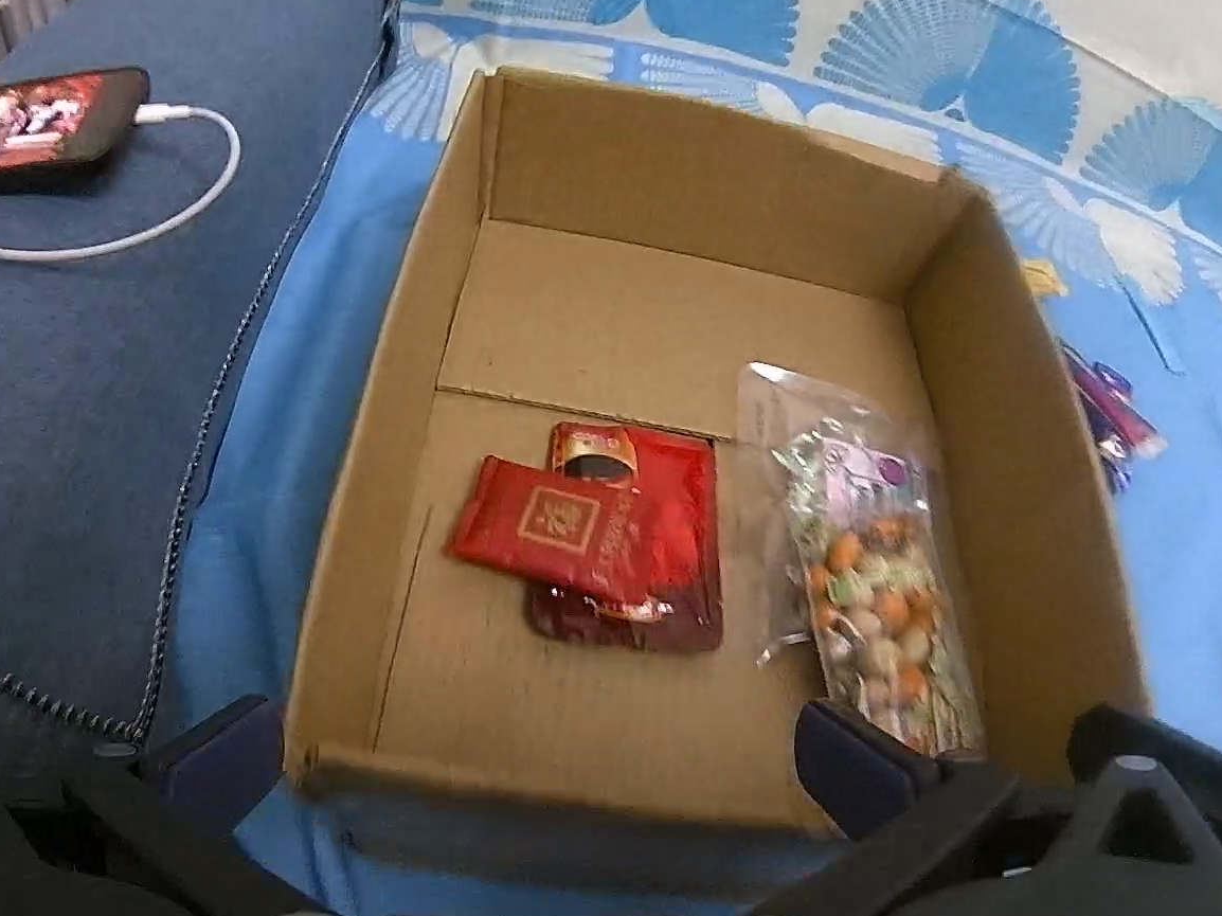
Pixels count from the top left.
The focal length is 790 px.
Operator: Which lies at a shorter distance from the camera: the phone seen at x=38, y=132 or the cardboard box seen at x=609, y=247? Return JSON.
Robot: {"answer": "phone"}
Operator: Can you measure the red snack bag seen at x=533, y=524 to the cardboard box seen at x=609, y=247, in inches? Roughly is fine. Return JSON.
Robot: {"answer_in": 8}
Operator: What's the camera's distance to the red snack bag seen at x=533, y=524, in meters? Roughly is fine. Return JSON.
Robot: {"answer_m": 0.32}
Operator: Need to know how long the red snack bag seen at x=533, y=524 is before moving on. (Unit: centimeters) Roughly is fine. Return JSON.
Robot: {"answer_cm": 8}
